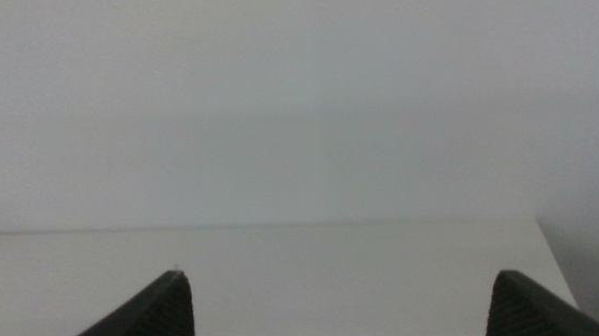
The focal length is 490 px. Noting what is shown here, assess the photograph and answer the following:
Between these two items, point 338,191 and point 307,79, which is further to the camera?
point 338,191

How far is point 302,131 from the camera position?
0.60 metres

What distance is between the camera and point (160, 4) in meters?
0.53

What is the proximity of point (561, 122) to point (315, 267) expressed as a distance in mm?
337

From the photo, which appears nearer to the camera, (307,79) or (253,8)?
(253,8)

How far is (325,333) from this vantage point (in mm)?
506

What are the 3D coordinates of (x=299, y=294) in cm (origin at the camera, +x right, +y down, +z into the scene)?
(0.0, 14.5, 55.5)

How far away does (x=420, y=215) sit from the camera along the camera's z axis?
65.7 cm

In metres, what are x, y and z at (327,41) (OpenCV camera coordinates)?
(0.031, -0.139, 0.537)

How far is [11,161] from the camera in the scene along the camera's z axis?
2.198 feet

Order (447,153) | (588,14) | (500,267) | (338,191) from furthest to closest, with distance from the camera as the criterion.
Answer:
(338,191) → (447,153) → (500,267) → (588,14)

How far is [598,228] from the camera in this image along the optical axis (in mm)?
640

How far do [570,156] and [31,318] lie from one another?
658mm

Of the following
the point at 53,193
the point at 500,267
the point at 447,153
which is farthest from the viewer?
the point at 53,193

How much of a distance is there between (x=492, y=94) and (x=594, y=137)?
5.37 inches

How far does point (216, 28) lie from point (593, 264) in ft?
1.95

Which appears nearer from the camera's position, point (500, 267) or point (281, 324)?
point (281, 324)

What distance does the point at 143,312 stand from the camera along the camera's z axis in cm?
9.4

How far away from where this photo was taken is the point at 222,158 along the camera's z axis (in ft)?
2.08

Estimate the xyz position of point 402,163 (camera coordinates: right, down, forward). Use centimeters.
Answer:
(12.9, -0.6, 61.2)

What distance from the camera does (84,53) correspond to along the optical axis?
0.57m

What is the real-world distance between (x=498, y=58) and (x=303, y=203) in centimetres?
30.0

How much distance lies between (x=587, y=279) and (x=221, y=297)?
524mm
